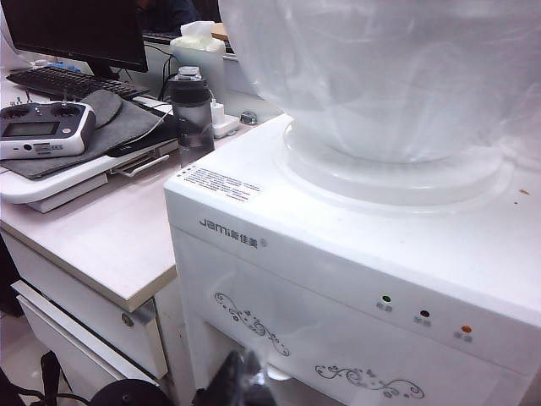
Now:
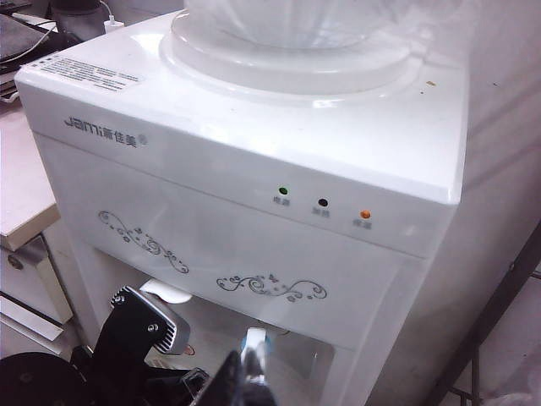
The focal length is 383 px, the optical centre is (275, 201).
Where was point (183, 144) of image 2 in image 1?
[297, 250]
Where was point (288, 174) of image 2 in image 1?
[391, 285]
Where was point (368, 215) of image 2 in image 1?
[469, 330]
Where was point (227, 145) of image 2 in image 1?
[337, 255]
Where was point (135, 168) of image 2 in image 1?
[253, 263]
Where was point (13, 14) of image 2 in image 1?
[134, 98]
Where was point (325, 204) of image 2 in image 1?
[427, 315]
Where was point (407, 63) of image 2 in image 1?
[499, 171]
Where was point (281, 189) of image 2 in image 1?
[384, 297]
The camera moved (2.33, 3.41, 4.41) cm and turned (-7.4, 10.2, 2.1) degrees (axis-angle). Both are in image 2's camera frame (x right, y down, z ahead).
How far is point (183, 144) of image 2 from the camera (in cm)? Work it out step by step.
Same point in image 1: (297, 250)
Lens distortion: small
With the camera's turn undone = (297, 250) rotated by (7.4, -10.2, -2.1) degrees = (229, 201)
Disparity in y = 201 − 144 = 57 px
Pixels from centre = 201 − 201 = 0 px
Depth = (focal length × move down − pixels from centre × move ahead) / disparity = (383 × 3.41 − 0 × 4.41) / 57 = (1306.03 − 0) / 57 = 1306.03 / 57 = 22.9 cm
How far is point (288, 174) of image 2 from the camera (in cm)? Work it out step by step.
Same point in image 1: (391, 285)
Lens distortion: small
With the camera's turn undone = (391, 285) rotated by (7.4, -10.2, -2.1) degrees = (320, 229)
Disparity in y = 229 − 174 = 55 px
Pixels from centre = 229 − 201 = 28 px
Depth = (focal length × move down − pixels from centre × move ahead) / disparity = (383 × 3.41 − 28 × 4.41) / 55 = (1306.03 − 123.48) / 55 = 1182.55 / 55 = 21.5 cm
